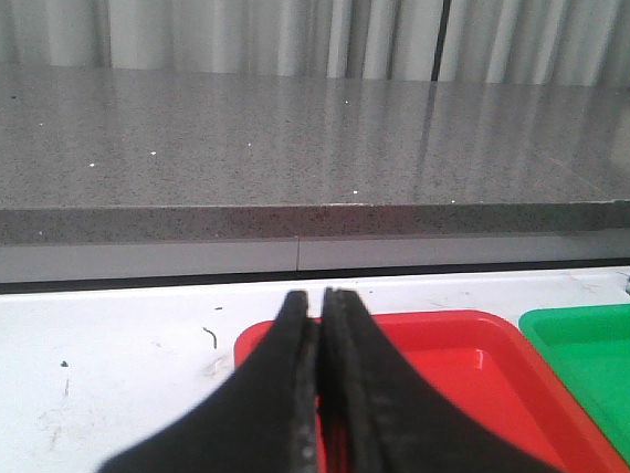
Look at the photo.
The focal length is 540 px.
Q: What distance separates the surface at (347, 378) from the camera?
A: 8.7cm
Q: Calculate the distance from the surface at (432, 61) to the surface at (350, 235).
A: 77.3cm
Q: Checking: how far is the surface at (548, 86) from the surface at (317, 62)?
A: 55.2cm
